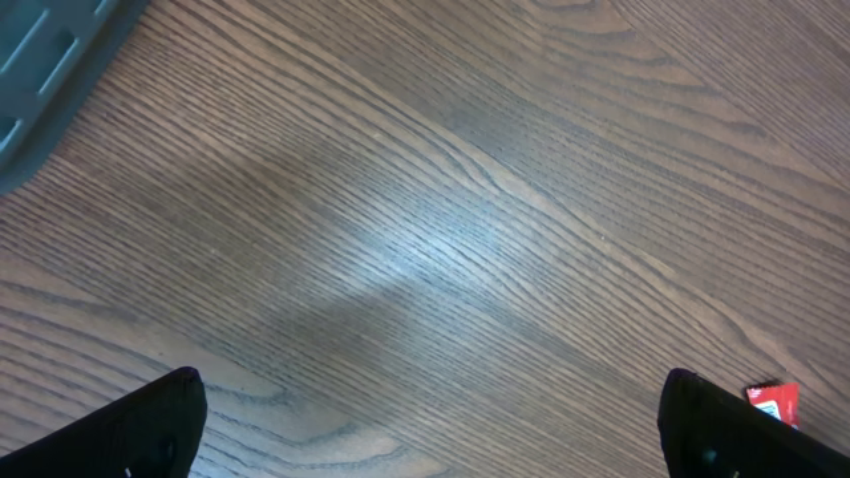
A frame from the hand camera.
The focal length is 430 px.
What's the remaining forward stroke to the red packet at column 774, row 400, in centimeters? 14 cm.
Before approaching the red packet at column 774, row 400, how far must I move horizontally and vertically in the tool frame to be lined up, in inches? Right: 9 in / down: 6 in.
